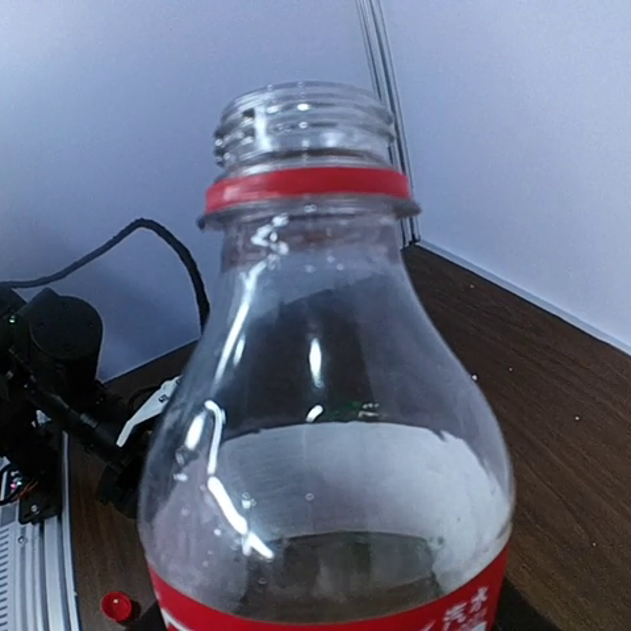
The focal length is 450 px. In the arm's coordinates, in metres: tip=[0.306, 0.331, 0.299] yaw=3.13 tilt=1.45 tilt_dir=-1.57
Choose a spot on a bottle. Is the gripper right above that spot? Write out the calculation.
Bottle: pixel (327, 483)
Where the gripper would land: (339, 551)
Offset right in the picture ~ 0.007 m (as if seen from straight overhead; perspective puts the point's pixel left of the landing spot)
Offset up in the picture ~ -0.015 m (as if seen from straight overhead; perspective puts the point's pixel above the landing spot)
Picture right, in the arm's axes = (cos(yaw), sin(yaw)) = (cos(3.13), sin(3.13)) = (-1.000, 0.012)
Picture up, in the arm's axes = (-sin(yaw), cos(yaw)) = (-0.012, -1.000)
Move = offset right * picture right + offset up * picture up = 0.007 * (-1.000, 0.012) + (-0.015) * (-0.012, -1.000) = (-0.007, 0.015) m
New position = tip + move = (0.306, 0.331) + (-0.007, 0.015) = (0.299, 0.346) m
Length of the move = sqrt((-0.007)**2 + 0.015**2) = 0.017 m
Lined up (within 0.02 m)? 0.017 < 0.02, so yes
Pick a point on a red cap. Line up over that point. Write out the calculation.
Red cap: pixel (117, 605)
Where the gripper would land: (339, 551)
Offset right in the picture ~ -0.274 m
Offset up in the picture ~ 0.096 m (as if seen from straight overhead; perspective puts the point's pixel below the landing spot)
Picture right, in the arm's axes = (cos(yaw), sin(yaw)) = (cos(3.13), sin(3.13)) = (-1.000, 0.012)
Picture up, in the arm's axes = (-sin(yaw), cos(yaw)) = (-0.012, -1.000)
Move = offset right * picture right + offset up * picture up = -0.274 * (-1.000, 0.012) + 0.096 * (-0.012, -1.000) = (0.273, -0.099) m
New position = tip + move = (0.306, 0.331) + (0.273, -0.099) = (0.579, 0.232) m
Length of the move = sqrt(0.273**2 + (-0.099)**2) = 0.290 m
Lined up before moving (within 0.02 m)? 0.290 >= 0.02, so no
